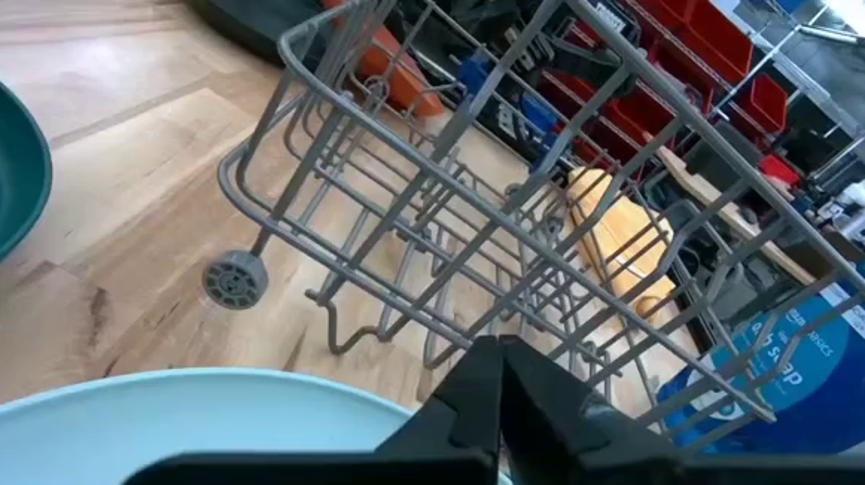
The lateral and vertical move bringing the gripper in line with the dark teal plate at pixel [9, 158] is 0.201 meters left and 0.028 meters up.
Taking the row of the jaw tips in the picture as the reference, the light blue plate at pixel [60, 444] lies below it.
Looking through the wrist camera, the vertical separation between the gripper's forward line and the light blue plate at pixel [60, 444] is 0.046 meters down.
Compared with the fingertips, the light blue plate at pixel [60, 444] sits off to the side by 0.130 meters left.
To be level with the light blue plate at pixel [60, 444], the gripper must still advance 0.022 meters.
